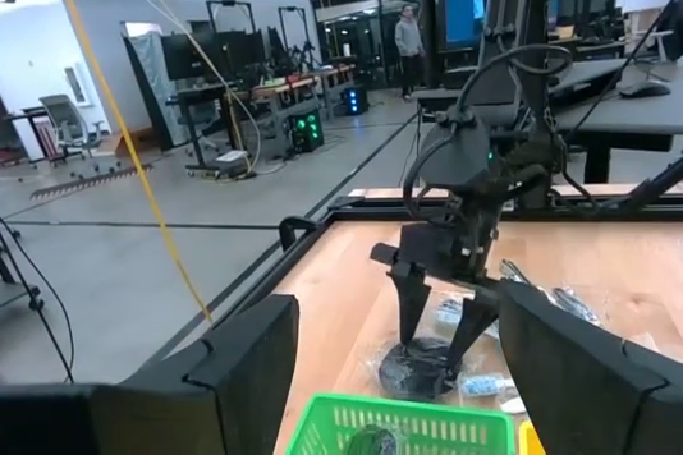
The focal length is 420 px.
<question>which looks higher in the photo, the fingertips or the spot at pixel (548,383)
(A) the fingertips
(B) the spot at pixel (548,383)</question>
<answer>(A) the fingertips</answer>
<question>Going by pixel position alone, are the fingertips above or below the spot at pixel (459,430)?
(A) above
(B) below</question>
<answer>(A) above</answer>
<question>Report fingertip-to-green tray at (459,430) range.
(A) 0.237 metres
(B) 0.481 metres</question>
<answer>(A) 0.237 metres</answer>
